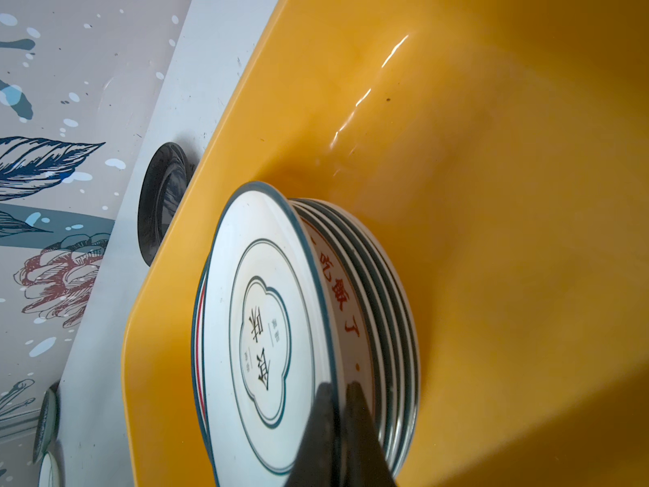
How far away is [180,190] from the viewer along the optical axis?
1.169ft

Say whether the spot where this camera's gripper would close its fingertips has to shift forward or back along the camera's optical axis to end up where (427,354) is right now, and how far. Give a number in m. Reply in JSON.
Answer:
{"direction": "forward", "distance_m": 0.051}

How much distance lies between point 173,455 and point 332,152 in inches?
9.91

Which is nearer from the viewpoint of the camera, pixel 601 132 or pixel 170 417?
pixel 601 132

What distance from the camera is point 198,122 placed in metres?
0.349

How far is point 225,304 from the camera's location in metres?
0.208

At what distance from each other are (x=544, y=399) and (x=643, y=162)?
0.319 ft

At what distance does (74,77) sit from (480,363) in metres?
0.577

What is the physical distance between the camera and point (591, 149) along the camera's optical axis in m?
0.107

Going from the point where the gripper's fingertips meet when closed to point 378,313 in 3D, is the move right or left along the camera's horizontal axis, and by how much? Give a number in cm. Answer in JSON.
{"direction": "right", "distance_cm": 2.0}

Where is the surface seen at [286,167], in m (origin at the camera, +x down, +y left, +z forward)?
(-0.052, 0.027, 0.202)

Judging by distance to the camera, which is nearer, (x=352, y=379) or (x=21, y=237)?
(x=352, y=379)

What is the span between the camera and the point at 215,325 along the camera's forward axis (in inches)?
8.50

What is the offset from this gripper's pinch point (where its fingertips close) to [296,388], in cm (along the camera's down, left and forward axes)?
(2.2, 1.9, 5.1)

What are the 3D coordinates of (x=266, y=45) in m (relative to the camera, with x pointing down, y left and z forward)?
(-0.100, 0.031, 0.147)

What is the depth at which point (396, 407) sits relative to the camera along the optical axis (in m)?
0.118

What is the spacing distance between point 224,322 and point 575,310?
0.208 meters

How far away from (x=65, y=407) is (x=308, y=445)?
91.5cm

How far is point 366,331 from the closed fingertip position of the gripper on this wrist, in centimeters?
2.8

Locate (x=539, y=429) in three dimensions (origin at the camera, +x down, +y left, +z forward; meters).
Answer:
(0.075, -0.093, 0.113)

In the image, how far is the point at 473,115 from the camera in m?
0.138

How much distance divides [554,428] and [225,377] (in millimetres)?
194

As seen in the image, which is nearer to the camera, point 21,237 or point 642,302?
point 642,302

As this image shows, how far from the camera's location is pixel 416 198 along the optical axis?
0.156 meters

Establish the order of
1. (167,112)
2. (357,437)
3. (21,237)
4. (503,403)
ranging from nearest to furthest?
(357,437)
(503,403)
(167,112)
(21,237)

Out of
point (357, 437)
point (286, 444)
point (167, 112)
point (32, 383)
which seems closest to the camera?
point (357, 437)

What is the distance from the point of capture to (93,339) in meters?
0.577
